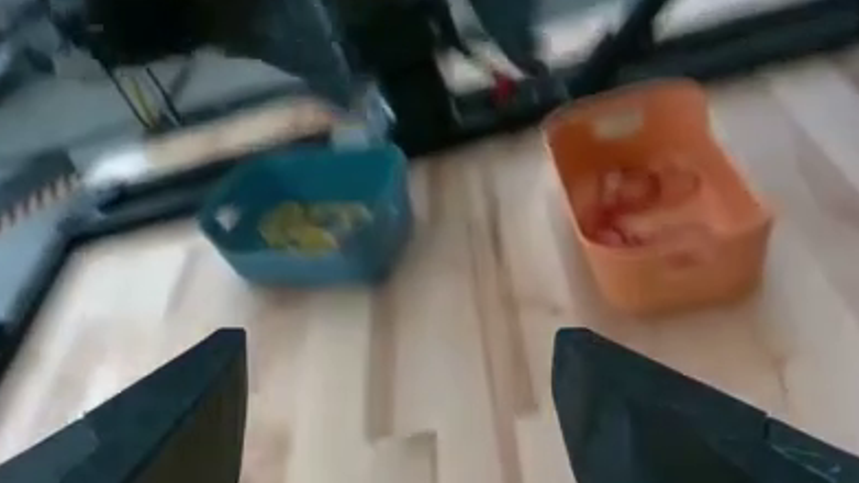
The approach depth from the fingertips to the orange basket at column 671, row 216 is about 34.1 cm.
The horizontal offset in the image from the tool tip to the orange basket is 20.5 cm right.
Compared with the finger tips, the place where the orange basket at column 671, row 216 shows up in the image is higher.
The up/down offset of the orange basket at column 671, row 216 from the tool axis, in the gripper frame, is 9.2 cm down.
